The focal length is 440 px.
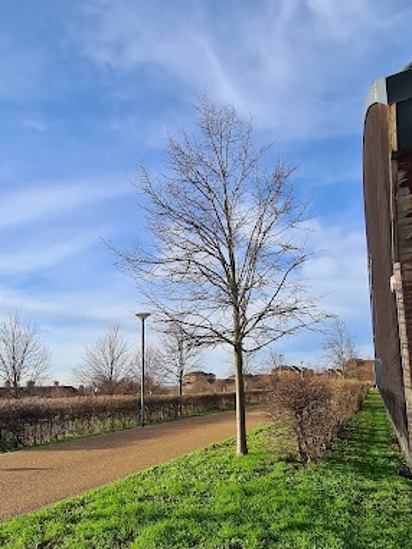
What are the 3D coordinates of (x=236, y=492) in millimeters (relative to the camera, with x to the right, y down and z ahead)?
(413, 2923, 5517)

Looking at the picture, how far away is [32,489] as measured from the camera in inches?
266

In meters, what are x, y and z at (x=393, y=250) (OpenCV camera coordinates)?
(2.64, -0.29, 6.35)

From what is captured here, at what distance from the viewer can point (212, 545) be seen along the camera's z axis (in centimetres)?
378

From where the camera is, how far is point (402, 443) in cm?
787

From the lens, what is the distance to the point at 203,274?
9.02 meters

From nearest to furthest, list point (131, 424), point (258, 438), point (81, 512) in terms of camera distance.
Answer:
point (81, 512)
point (258, 438)
point (131, 424)

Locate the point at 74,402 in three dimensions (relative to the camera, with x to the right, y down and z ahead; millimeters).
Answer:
(-4564, 4497, 14677)

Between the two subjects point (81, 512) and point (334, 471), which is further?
point (334, 471)

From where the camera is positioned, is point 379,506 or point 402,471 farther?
point 402,471

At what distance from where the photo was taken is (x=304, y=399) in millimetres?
7505

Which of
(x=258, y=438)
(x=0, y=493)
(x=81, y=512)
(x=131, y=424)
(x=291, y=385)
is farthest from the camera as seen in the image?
(x=131, y=424)

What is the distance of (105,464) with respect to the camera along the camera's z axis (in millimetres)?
8668

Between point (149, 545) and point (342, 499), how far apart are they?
2.78 meters

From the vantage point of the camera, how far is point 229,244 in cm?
913

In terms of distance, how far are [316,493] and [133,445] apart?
7.02 m

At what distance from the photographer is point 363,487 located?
6002mm

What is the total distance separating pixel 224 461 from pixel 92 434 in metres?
8.39

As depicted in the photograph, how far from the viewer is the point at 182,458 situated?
853 cm

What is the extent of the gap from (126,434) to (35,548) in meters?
10.6

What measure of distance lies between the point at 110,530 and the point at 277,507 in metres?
1.95

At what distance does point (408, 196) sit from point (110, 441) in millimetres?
10173

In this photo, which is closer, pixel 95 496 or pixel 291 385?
pixel 95 496
